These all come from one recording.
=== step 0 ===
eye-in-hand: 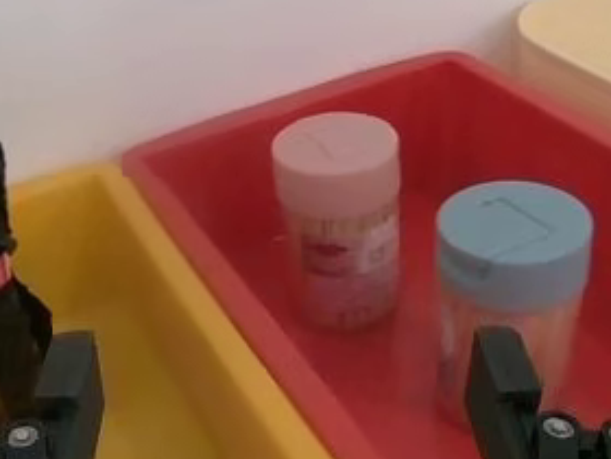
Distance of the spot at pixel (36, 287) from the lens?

Approx. 366 millimetres

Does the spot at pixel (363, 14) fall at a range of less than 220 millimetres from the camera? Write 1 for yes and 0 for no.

0

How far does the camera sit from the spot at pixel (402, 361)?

Approx. 357 millimetres

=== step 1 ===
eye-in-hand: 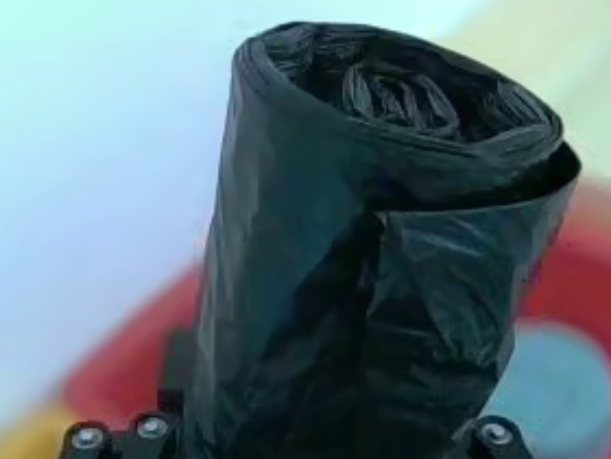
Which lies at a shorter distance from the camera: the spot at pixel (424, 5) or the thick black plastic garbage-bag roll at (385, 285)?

The thick black plastic garbage-bag roll at (385, 285)

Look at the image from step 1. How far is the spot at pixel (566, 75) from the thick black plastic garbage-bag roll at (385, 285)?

Approx. 513 millimetres

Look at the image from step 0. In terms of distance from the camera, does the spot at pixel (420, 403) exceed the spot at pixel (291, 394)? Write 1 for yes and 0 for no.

1

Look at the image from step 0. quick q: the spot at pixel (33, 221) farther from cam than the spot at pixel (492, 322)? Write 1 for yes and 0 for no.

1

